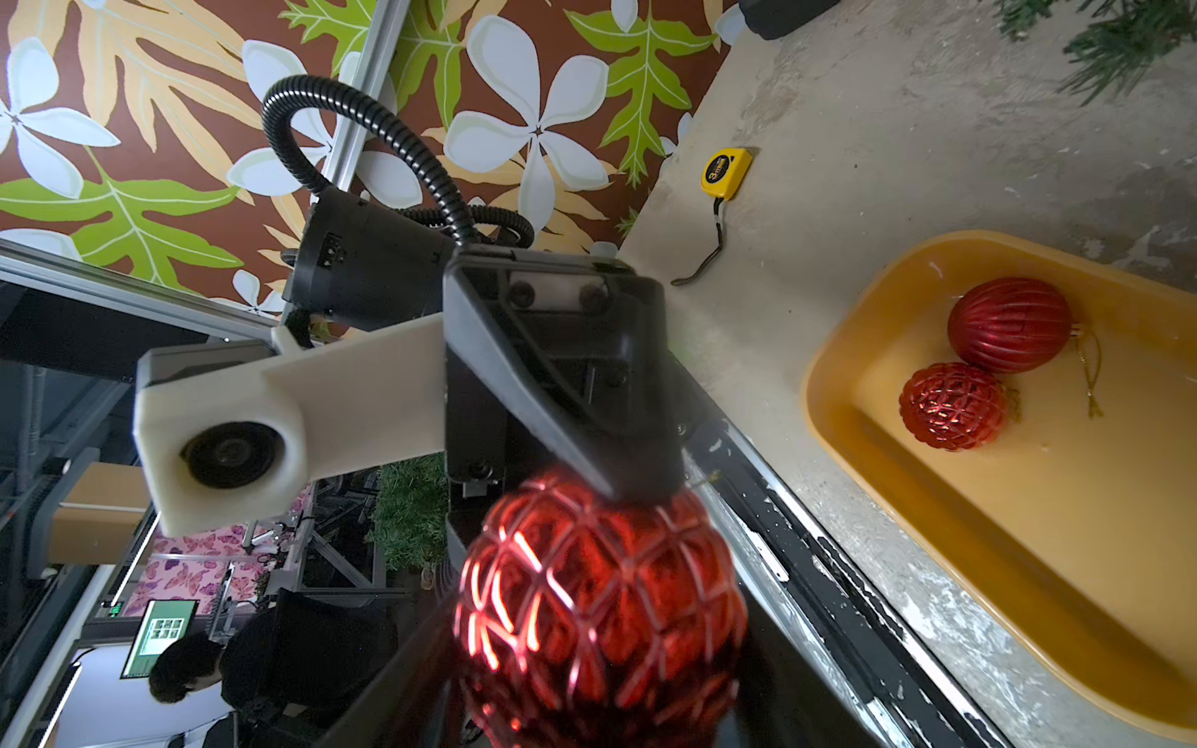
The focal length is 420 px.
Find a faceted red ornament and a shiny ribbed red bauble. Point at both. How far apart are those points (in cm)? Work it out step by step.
Faceted red ornament: at (600, 616), depth ≈ 6.7 cm
Shiny ribbed red bauble: at (954, 398), depth ≈ 26.6 cm
Gap in the image plane ≈ 22.7 cm
Depth gap = 26.6 - 6.7 = 19.9 cm
Straight-line distance = √(gap in the image plane² + depth gap²) = √(22.7² + 19.9²) = 30.2 cm
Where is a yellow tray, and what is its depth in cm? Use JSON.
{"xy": [1057, 515], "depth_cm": 25.3}
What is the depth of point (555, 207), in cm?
70.3
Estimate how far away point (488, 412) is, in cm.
13.4
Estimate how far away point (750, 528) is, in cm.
40.5
